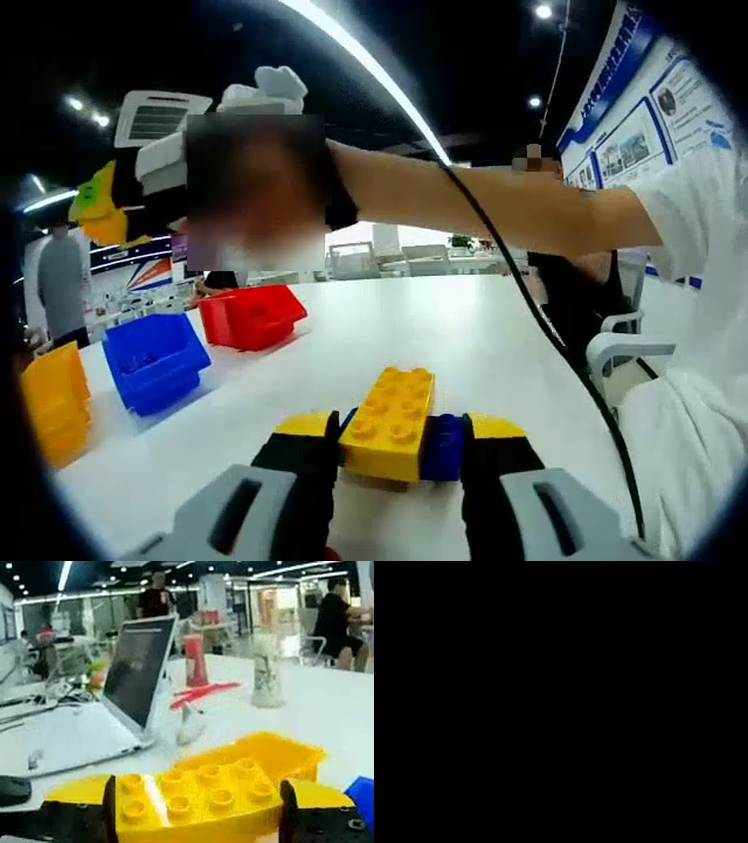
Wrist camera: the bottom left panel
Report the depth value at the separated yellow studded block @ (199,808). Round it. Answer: The distance from the camera to the separated yellow studded block @ (199,808) is 10cm.
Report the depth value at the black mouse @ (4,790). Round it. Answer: The distance from the camera to the black mouse @ (4,790) is 35cm.
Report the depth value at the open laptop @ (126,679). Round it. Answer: The distance from the camera to the open laptop @ (126,679) is 66cm.
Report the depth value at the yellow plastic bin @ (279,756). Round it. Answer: The distance from the camera to the yellow plastic bin @ (279,756) is 34cm.
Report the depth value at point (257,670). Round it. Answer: The distance from the camera to point (257,670) is 69cm.
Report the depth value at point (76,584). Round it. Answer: The distance from the camera to point (76,584) is 506cm.
